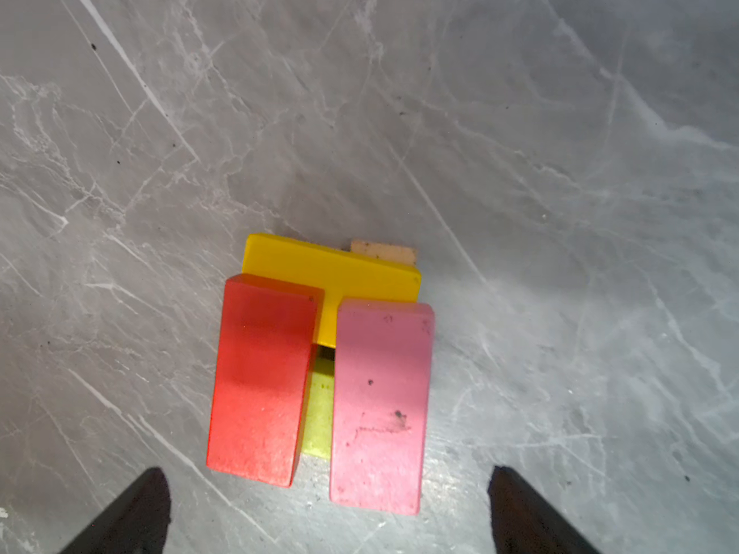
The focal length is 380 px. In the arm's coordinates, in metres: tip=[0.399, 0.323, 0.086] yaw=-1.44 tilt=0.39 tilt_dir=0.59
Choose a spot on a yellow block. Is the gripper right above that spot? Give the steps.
Yellow block: at (330, 282)
Where the gripper would land: (338, 433)
Offset right in the image ≈ -0.006 m
Offset up in the image ≈ 0.042 m
Image right, in the arm's axes = (cos(yaw), sin(yaw)) = (cos(-1.44), sin(-1.44)) = (0.130, -0.991)
Image up, in the arm's axes = (-sin(yaw), cos(yaw)) = (0.991, 0.130)
Move = offset right × image right + offset up × image up = -0.006 × (0.130, -0.991) + 0.042 × (0.991, 0.130) = (0.041, 0.011) m
Target = tip + move = (0.399, 0.323) + (0.041, 0.011) = (0.440, 0.334) m
Length of the move = √(0.041² + 0.011²) = 0.042 m
Lined up (within 0.02 m)? 0.042 ≥ 0.02, so no
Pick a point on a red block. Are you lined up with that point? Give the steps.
Red block: at (262, 375)
Where the gripper would land: (338, 433)
Offset right in the image ≈ -0.024 m
Offset up in the image ≈ 0.016 m
Image right, in the arm's axes = (cos(yaw), sin(yaw)) = (cos(-1.44), sin(-1.44)) = (0.130, -0.991)
Image up, in the arm's axes = (-sin(yaw), cos(yaw)) = (0.991, 0.130)
Move = offset right × image right + offset up × image up = -0.024 × (0.130, -0.991) + 0.016 × (0.991, 0.130) = (0.013, 0.026) m
Target = tip + move = (0.399, 0.323) + (0.013, 0.026) = (0.412, 0.349) m
Length of the move = √(0.013² + 0.026²) = 0.029 m
Lined up (within 0.02 m)? 0.029 ≥ 0.02, so no
